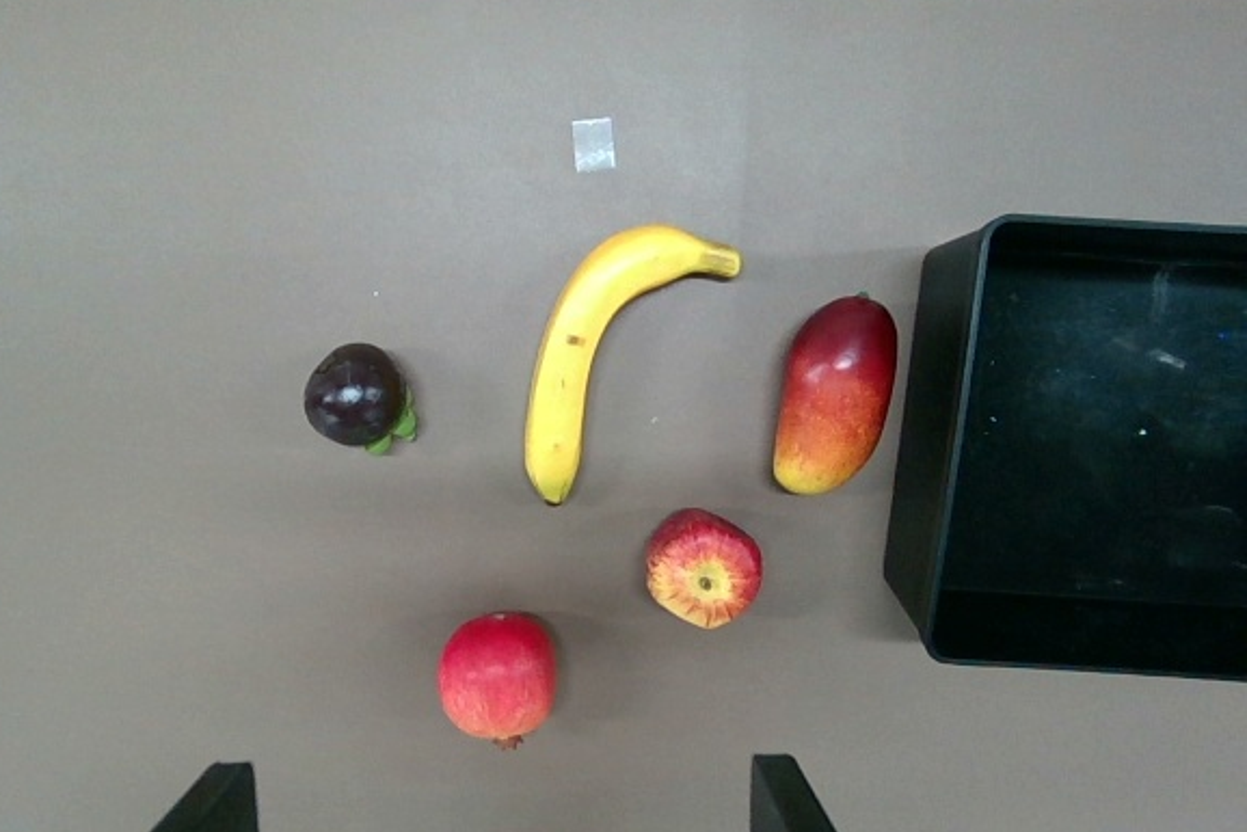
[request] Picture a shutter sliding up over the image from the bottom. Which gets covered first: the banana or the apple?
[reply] the apple
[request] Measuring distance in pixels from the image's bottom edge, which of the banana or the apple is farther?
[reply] the banana
